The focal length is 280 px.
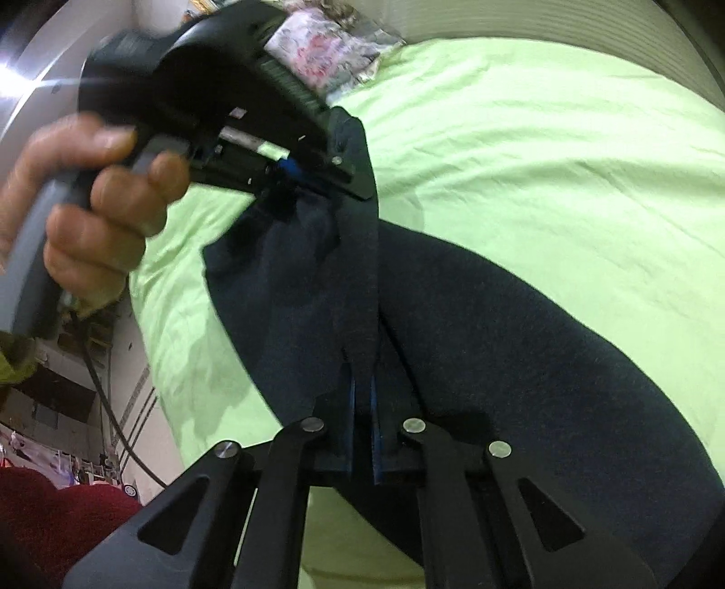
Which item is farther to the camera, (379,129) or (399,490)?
(379,129)

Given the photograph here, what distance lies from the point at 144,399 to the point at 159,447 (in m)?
0.49

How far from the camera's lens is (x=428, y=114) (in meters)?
0.22

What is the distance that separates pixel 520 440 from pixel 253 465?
10.3 cm

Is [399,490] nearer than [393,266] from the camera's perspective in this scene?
Yes

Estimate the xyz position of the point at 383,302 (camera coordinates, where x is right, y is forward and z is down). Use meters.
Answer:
(0.011, 0.136, 0.002)

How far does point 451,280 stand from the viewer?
13.0cm

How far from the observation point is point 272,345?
161 mm

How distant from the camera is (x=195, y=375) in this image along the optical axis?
20.1 cm

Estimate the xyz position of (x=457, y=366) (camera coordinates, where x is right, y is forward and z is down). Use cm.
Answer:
(4.3, 11.5, 2.9)

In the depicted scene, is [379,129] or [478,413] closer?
[478,413]

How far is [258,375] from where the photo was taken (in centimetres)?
16.1

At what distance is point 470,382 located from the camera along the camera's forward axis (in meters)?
0.11

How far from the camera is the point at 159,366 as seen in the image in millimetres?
235

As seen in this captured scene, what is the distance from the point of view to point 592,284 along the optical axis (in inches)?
4.16

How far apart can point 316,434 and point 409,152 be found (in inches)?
8.71

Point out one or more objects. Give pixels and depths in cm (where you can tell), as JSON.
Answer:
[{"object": "pants", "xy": [521, 354], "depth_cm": 10.7}, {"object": "patterned cloth", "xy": [317, 50]}, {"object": "green sheet", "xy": [567, 159], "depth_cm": 13.1}]

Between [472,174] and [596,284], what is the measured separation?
0.11 metres
